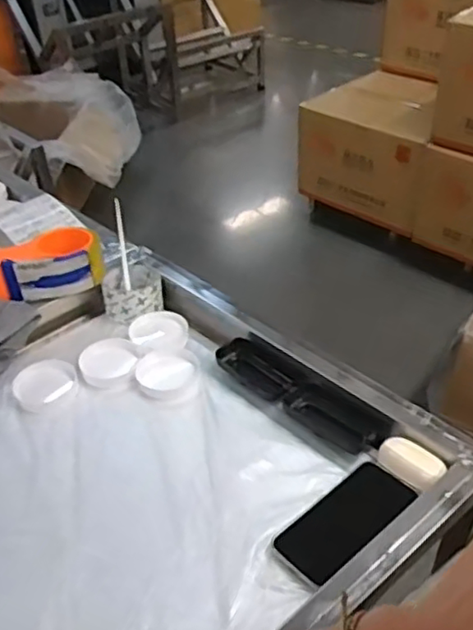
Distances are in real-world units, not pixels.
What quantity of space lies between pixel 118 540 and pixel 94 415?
189mm

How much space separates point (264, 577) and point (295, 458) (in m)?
0.148

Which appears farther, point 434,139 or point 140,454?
point 434,139

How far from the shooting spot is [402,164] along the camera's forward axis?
2.150 metres

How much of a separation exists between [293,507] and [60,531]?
237 mm

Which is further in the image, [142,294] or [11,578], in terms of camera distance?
[142,294]

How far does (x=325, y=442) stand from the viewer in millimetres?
683

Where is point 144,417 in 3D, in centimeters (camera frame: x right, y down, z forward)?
(-11.0, 12.4, 74.8)

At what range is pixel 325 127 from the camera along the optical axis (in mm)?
2358

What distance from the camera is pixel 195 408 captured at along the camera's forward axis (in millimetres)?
749

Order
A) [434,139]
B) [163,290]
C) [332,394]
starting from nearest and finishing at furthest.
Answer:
[332,394], [163,290], [434,139]

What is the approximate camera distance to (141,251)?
3.175 feet

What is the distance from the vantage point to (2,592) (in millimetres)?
571

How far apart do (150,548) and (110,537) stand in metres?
0.045

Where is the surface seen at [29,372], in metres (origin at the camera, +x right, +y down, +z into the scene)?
(-0.257, 0.074, 0.785)

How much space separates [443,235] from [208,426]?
1583 millimetres

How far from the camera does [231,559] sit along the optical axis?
57.4cm

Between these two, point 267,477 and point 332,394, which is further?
point 332,394

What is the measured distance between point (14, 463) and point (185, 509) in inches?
8.21

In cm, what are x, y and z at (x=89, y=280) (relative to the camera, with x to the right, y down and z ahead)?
(-20.4, -4.4, 89.3)

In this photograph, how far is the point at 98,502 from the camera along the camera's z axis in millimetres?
648

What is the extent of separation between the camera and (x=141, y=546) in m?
0.597

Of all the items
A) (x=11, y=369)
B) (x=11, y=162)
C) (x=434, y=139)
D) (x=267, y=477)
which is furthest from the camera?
(x=434, y=139)
